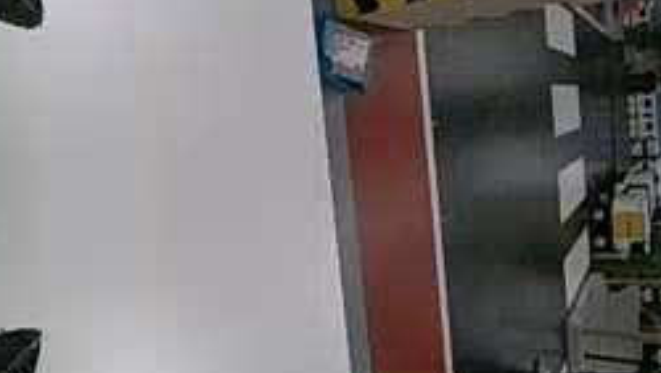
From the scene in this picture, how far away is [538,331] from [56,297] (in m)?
5.414

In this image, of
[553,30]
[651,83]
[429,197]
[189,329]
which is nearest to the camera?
[189,329]

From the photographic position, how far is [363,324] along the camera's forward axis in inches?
92.22

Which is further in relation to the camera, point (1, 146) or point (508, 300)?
point (508, 300)

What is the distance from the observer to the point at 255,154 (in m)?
0.438

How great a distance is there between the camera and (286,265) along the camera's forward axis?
0.469 meters

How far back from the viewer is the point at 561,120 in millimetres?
6725

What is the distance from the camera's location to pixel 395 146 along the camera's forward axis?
2681 millimetres

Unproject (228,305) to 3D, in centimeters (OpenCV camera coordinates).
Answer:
(-7.3, 8.5, 40.6)

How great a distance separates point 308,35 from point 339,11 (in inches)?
70.96

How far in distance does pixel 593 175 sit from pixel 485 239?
18.800 ft

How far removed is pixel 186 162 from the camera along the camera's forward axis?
37.4 cm

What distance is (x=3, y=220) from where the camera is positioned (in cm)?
26.5

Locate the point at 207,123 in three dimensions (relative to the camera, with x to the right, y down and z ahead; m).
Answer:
(-0.086, -0.044, 0.392)

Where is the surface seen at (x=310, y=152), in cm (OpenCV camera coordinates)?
(-1.9, -3.0, 50.3)

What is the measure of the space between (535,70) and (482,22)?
170.8 cm

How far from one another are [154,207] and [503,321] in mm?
4171

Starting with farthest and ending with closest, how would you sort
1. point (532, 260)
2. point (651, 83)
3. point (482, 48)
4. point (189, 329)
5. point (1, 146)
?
point (651, 83)
point (532, 260)
point (482, 48)
point (189, 329)
point (1, 146)

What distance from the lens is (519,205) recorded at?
477.5cm

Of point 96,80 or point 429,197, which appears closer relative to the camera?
point 96,80

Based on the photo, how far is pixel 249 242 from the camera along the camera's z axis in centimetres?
42.8

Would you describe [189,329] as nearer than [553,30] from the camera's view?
Yes

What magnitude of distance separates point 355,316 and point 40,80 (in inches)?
82.46
